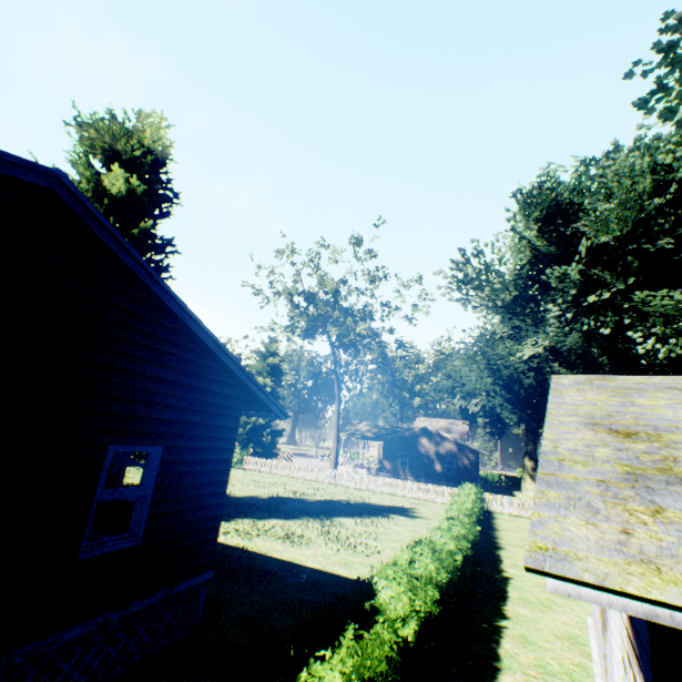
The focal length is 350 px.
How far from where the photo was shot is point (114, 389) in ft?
18.0

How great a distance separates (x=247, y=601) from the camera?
861 centimetres

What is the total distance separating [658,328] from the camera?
11360 mm

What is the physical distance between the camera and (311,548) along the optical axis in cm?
1332

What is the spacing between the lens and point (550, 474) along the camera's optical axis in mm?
2696

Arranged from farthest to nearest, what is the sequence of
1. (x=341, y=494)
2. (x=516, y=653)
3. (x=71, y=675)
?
1. (x=341, y=494)
2. (x=516, y=653)
3. (x=71, y=675)

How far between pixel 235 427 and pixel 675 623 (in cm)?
778

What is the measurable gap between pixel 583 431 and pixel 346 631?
3.73 m

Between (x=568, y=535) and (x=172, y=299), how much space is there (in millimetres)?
5915

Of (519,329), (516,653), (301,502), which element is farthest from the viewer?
(301,502)

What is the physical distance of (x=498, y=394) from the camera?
42.0m

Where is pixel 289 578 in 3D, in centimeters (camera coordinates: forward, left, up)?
(1032, 151, -697)

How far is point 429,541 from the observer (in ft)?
29.6

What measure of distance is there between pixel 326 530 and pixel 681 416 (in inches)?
597

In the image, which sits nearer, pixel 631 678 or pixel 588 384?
pixel 631 678

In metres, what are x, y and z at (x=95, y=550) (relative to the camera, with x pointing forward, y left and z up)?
(5.26, 3.68, -3.15)

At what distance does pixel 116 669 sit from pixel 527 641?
8638 mm

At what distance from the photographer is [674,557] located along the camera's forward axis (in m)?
1.69

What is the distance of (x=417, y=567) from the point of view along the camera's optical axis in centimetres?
745

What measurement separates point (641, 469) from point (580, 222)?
14.9 meters

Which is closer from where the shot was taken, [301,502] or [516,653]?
[516,653]

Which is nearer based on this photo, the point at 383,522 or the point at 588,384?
the point at 588,384

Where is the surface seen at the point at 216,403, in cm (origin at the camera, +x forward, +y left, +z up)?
(760, 269, -134)
